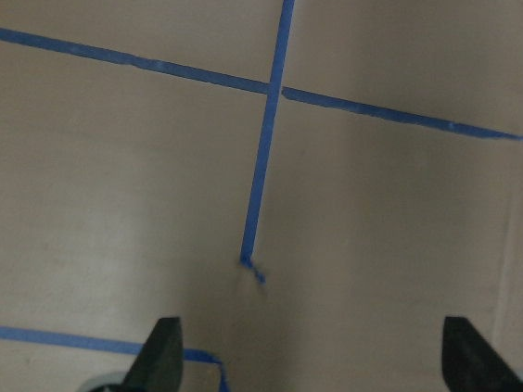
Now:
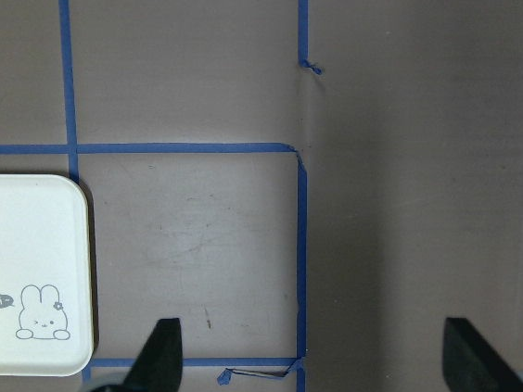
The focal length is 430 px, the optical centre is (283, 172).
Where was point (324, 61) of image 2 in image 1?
[270, 263]
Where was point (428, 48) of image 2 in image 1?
[388, 267]
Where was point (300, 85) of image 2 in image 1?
[237, 288]
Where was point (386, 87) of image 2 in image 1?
[336, 304]
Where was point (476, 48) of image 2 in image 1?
[438, 275]
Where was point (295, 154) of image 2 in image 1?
[216, 371]
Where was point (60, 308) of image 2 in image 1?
out of view
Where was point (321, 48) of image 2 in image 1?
[268, 248]
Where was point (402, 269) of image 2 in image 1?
out of view
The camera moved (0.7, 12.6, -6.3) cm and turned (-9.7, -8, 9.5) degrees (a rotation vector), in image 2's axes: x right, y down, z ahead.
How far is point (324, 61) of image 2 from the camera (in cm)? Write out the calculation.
In image 1: (270, 263)
Lens distortion: small
Without the rotation = (270, 263) rotated by (9.7, 8, -9.5) degrees = (339, 185)
Disparity in y = 185 - 61 = 124 px
Pixels from centre = 185 - 172 = 13 px
Depth = (focal length × move down - pixels from centre × move ahead) / disparity = (430 × 12.6 - 13 × (-6.3)) / 124 = (5418 - (-81.9)) / 124 = 5499.9 / 124 = 44.4 cm
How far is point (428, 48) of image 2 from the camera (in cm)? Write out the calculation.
In image 1: (388, 267)
Lens distortion: small
Without the rotation = (388, 267) rotated by (9.7, 8, -9.5) degrees = (460, 172)
Disparity in y = 172 - 48 = 124 px
Pixels from centre = 172 - 172 = 0 px
Depth = (focal length × move down - pixels from centre × move ahead) / disparity = (430 × 12.6 - 0 × (-6.3)) / 124 = (5418 - 0) / 124 = 5418 / 124 = 43.7 cm
